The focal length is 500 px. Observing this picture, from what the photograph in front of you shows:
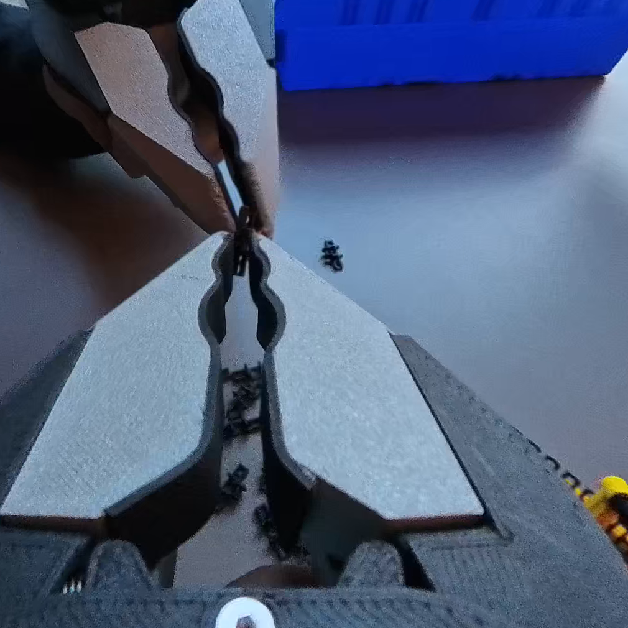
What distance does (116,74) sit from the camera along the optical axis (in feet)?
0.538

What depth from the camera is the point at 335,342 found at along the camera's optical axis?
0.314 ft

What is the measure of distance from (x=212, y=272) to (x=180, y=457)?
5.1 cm

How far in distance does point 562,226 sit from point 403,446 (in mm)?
291

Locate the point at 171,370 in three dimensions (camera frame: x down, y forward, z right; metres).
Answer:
(0.010, 0.085, -0.026)

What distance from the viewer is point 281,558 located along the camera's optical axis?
0.198 metres

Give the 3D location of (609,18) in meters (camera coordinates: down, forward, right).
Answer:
(-0.211, 0.381, 0.204)

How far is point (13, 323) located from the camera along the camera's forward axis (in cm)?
23.4

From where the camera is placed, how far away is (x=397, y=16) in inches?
13.33

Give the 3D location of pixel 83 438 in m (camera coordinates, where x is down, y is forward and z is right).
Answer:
(0.019, 0.071, -0.035)

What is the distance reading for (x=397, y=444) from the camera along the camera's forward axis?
7.8 cm

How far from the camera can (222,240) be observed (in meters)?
0.125

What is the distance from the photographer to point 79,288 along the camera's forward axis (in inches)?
9.89

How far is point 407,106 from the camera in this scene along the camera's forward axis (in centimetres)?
38.1
